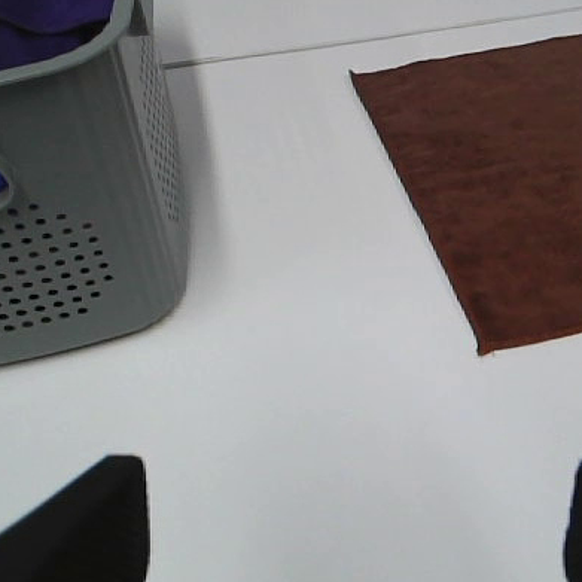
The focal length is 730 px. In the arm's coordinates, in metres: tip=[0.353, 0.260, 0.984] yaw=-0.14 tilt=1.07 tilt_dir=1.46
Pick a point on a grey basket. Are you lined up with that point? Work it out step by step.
Grey basket: at (24, 216)
Spot straight below the gripper: below the picture
Error right in the picture ≈ -0.176 m
Error up in the picture ≈ 0.231 m
Picture right, in the arm's axes = (cos(yaw), sin(yaw)) = (cos(-0.14), sin(-0.14)) = (0.990, -0.140)
Picture up, in the arm's axes = (-sin(yaw), cos(yaw)) = (0.140, 0.990)
Move = error right * picture right + error up * picture up = -0.176 * (0.990, -0.140) + 0.231 * (0.140, 0.990) = (-0.142, 0.253) m
Target = tip + move = (0.353, 0.260) + (-0.142, 0.253) = (0.211, 0.513) m
Length of the move = sqrt((-0.142)^2 + 0.253^2) = 0.290 m
Lined up (within 0.02 m)? 0.290 >= 0.02, so no
